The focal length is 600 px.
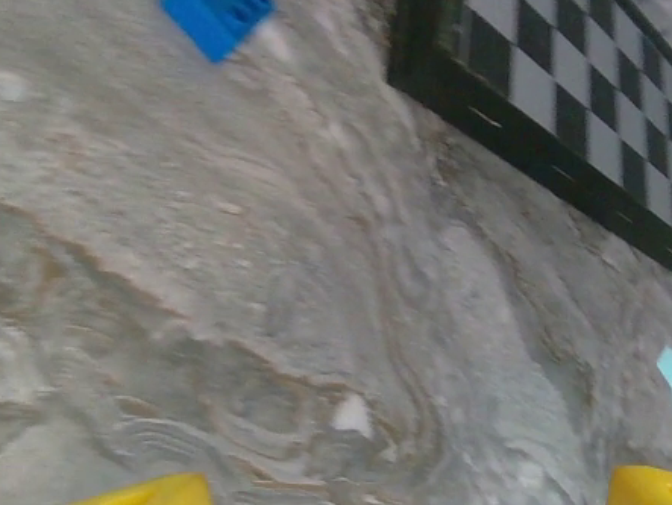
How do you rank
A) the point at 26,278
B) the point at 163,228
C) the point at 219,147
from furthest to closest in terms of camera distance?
the point at 219,147
the point at 163,228
the point at 26,278

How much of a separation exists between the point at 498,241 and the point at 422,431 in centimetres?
12.9

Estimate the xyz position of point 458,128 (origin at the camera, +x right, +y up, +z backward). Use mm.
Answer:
(73, 73, -350)

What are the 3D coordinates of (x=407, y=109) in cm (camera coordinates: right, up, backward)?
(4.0, 7.8, -32.9)

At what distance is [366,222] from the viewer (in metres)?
0.292

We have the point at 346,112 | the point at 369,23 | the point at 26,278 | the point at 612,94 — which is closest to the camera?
the point at 26,278

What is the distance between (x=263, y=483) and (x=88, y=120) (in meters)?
0.148

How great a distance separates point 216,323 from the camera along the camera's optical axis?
0.766 ft

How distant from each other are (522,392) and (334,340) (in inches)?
5.45

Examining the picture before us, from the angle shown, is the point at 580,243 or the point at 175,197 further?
the point at 580,243

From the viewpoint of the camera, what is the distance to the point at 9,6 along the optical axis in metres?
0.215

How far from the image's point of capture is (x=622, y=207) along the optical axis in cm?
40.4

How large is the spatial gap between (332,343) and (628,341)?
278 mm

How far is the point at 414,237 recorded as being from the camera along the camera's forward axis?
1.018 ft

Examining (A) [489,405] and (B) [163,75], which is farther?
(A) [489,405]

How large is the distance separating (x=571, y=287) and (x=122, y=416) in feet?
0.985

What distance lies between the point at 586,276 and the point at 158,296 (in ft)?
1.003

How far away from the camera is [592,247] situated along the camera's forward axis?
16.62 inches

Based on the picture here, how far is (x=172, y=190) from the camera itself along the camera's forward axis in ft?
0.772

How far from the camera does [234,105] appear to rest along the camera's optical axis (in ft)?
0.858

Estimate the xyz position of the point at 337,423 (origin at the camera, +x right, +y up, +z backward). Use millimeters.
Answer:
(1, -74, -256)

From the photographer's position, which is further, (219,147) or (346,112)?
(346,112)

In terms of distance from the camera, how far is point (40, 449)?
7.45 inches
